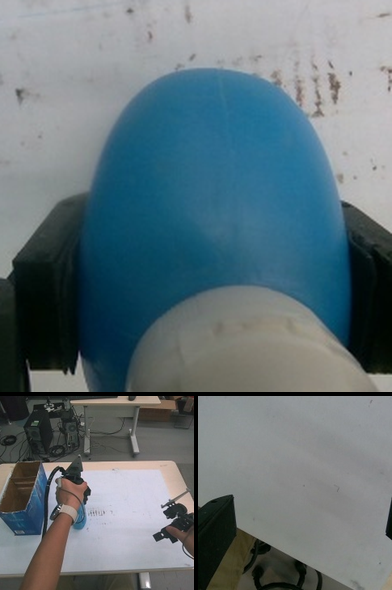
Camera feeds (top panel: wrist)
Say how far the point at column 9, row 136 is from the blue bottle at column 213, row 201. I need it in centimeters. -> ~17 cm
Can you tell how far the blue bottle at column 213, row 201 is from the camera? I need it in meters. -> Estimated at 0.08 m.
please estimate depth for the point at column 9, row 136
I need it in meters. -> Roughly 0.21 m.
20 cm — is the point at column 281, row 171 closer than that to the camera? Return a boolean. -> true
